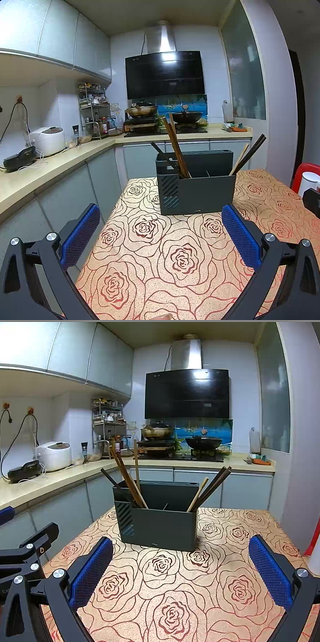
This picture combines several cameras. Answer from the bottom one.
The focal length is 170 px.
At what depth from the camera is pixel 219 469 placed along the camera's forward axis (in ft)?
3.80

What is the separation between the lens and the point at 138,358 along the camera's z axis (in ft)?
5.37

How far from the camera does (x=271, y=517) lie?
1.745ft

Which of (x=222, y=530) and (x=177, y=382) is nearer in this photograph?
(x=222, y=530)

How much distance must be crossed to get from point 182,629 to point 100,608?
15.3 centimetres

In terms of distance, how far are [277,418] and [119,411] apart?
5.108 feet

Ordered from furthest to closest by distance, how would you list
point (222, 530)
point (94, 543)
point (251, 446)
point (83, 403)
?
point (251, 446) → point (83, 403) → point (222, 530) → point (94, 543)

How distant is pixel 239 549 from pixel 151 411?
158.3 centimetres

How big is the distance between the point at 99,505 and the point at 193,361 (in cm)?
162.1

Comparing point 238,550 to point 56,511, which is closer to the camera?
point 238,550

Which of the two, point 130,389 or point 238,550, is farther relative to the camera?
point 130,389

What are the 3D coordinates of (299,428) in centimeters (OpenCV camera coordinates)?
(76.4, -31.9, 67.0)

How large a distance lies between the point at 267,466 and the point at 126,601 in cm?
120.9

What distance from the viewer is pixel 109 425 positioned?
1596 millimetres

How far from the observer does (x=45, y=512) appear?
69.3 centimetres

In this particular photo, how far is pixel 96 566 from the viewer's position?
0.09 metres

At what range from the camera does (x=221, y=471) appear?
0.31m

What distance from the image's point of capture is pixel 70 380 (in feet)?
3.15

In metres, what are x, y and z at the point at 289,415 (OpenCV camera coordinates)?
(0.738, -0.409, 0.715)

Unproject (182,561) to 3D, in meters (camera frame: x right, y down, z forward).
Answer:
(0.049, 0.188, 0.367)

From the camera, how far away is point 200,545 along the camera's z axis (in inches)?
16.80

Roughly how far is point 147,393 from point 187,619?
5.966 feet

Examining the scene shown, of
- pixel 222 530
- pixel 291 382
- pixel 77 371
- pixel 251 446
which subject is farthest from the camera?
pixel 251 446
